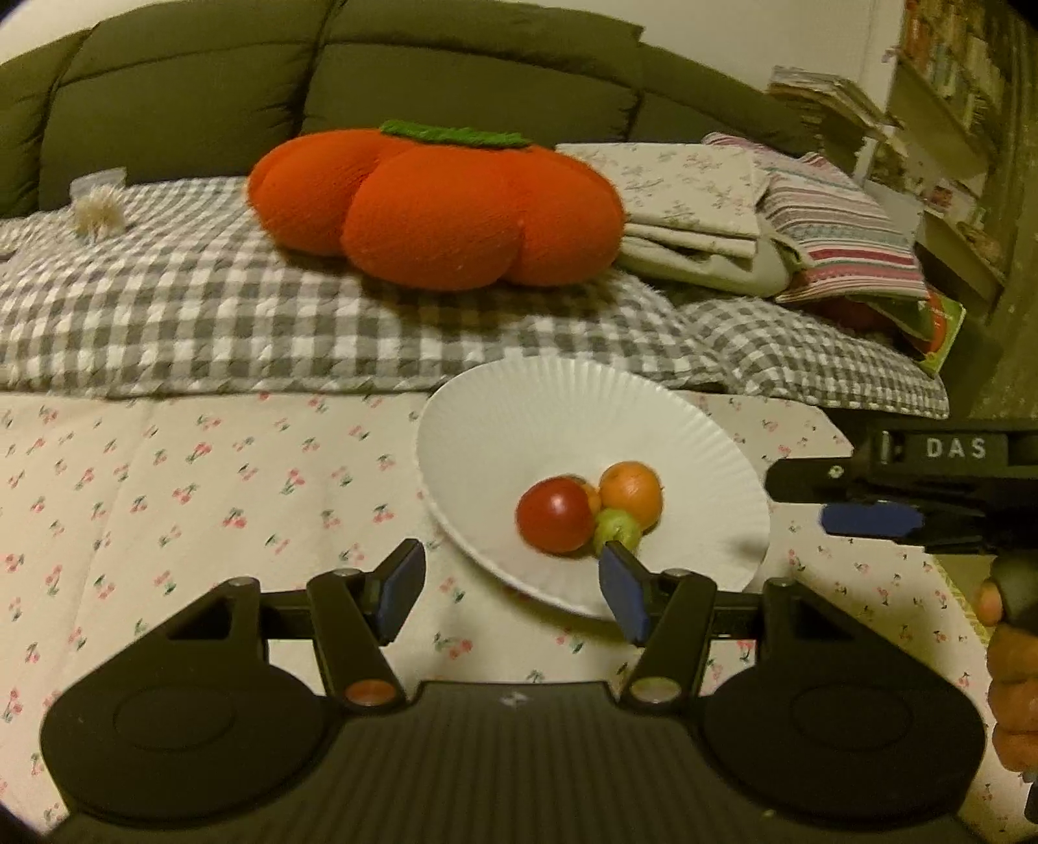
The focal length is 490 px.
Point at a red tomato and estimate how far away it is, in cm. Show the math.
Pixel: (553, 514)
Edges: (543, 480), (565, 553)
Size in the image = sqrt((565 - 543)^2 + (553 - 480)^2) = 76 px
Physical size: about 3.7 cm
Distance = focal length * physical size / size in the image = 490 * 3.7 / 76 = 23.9 cm
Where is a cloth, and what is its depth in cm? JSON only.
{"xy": [131, 505], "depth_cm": 21.7}
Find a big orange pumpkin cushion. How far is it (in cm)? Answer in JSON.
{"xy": [420, 215], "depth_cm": 30.0}
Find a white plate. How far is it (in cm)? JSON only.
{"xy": [513, 423], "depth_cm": 31.5}
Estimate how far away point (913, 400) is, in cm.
55.2
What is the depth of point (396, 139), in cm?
35.1
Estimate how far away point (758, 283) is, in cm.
54.3
